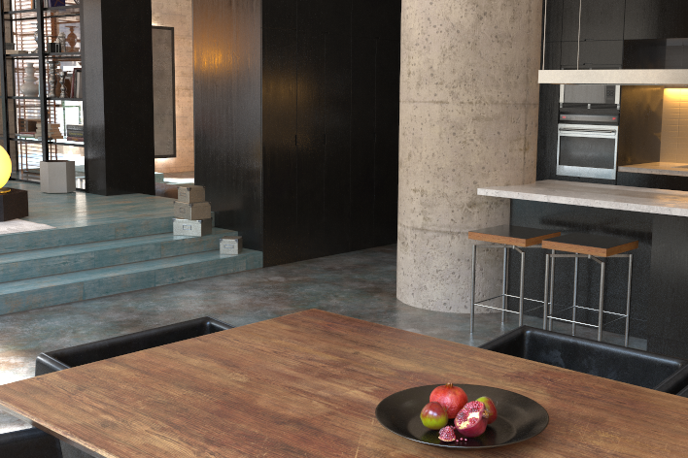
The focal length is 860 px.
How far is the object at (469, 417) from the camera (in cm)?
211.8
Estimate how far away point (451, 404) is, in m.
2.126
